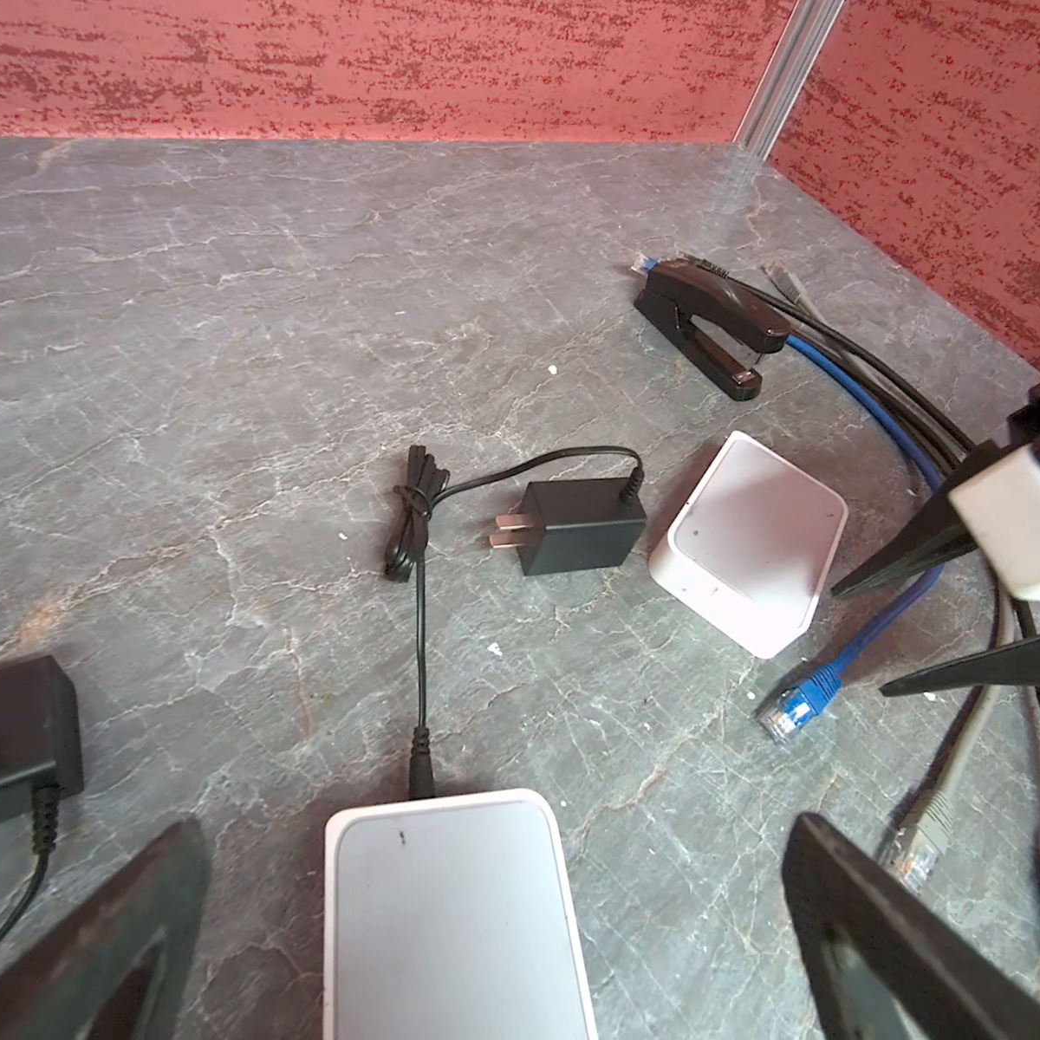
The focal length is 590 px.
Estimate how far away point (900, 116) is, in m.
0.602
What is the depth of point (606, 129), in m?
0.620
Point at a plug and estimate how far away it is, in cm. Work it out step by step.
Position in the image: (579, 522)
Endpoints: (490, 536), (645, 513)
Span in pixels = √((645 - 490)² + (536 - 513)²) = 157 px
True span ≈ 6.7 cm
Distance from the camera = focal length · true span / span in pixels = 590 · 6.7 / 157 = 25.2 cm
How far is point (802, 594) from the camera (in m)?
0.262
